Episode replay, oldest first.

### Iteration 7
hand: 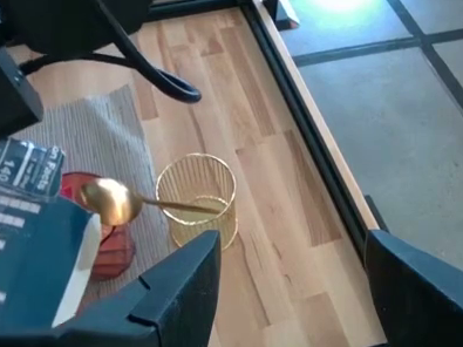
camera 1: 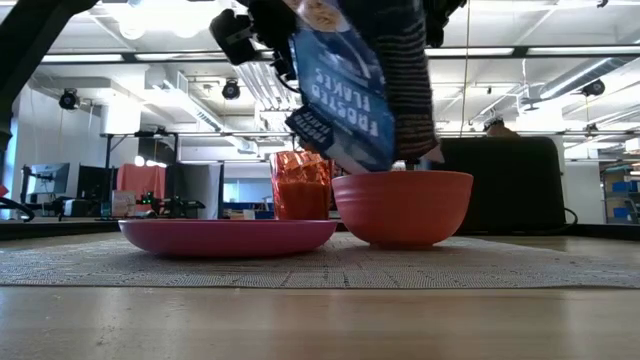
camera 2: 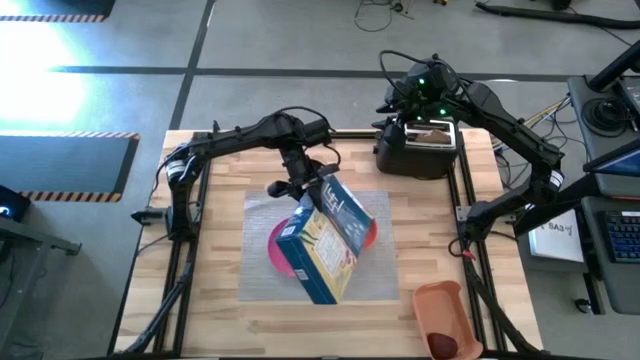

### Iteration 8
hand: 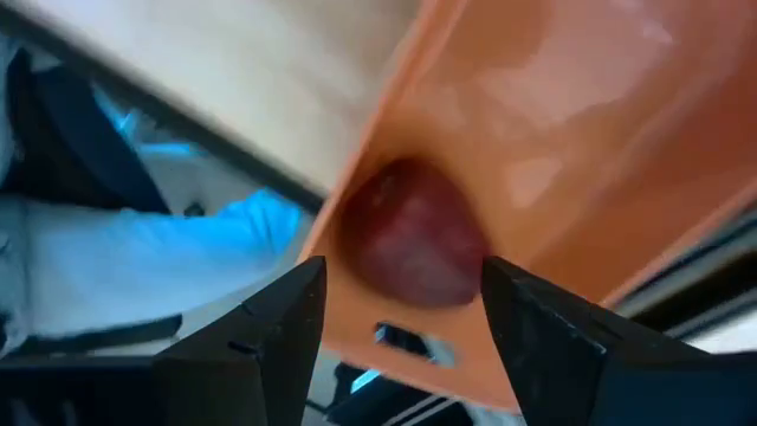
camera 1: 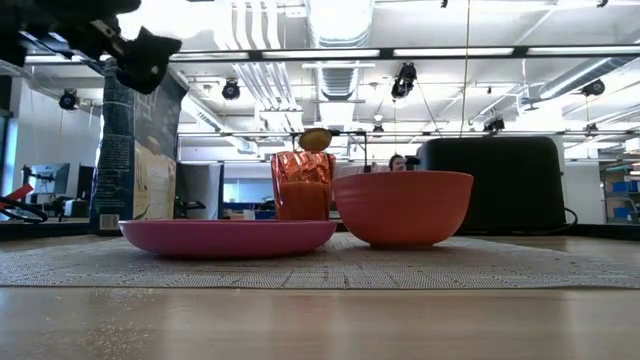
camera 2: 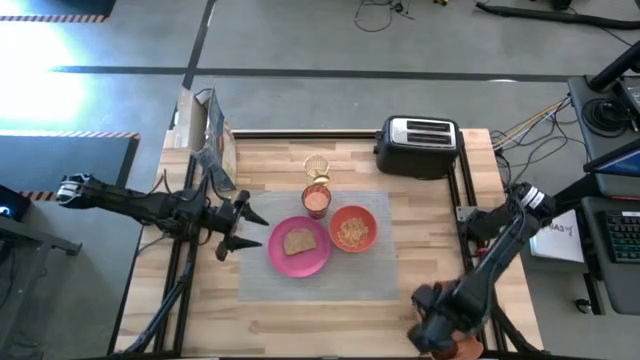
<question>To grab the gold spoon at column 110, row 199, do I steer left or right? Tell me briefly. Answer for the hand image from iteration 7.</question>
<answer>Left!</answer>
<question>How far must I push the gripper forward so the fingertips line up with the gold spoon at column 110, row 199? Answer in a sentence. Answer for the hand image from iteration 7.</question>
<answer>The gold spoon at column 110, row 199 is 19.3 centimeters ahead.</answer>
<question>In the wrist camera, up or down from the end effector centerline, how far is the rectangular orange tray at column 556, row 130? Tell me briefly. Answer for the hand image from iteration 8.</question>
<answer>A correction of 2.9 centimeters up.</answer>
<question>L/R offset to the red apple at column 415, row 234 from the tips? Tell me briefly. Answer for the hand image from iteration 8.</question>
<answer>Just about 0.7 centimeters right.</answer>
